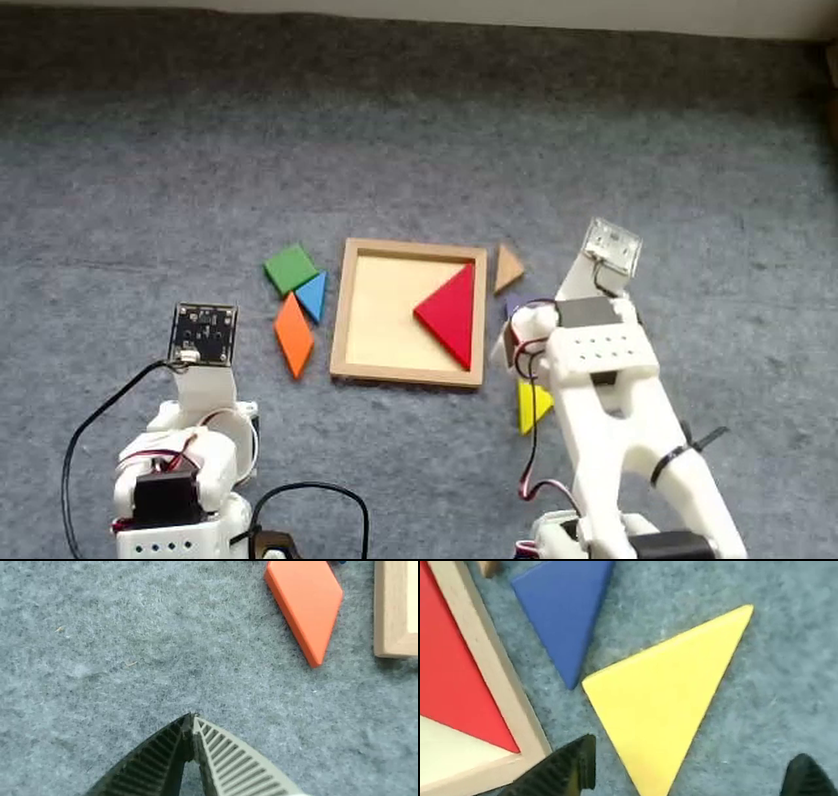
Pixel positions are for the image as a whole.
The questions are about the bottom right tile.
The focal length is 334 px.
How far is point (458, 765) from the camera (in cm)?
15.2
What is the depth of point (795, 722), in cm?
13.5
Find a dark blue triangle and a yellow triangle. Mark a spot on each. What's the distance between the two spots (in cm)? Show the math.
Dark blue triangle: pixel (569, 595), depth ≈ 12.2 cm
Yellow triangle: pixel (668, 704), depth ≈ 13.0 cm
Gap in the image plane ≈ 5.5 cm
Depth gap = 13.0 − 12.2 = 0.8 cm
Straight-line distance = √(gap in the image plane² + depth gap²) = √(5.5² + 0.8²) = 5.6 cm
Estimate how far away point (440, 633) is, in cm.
13.1
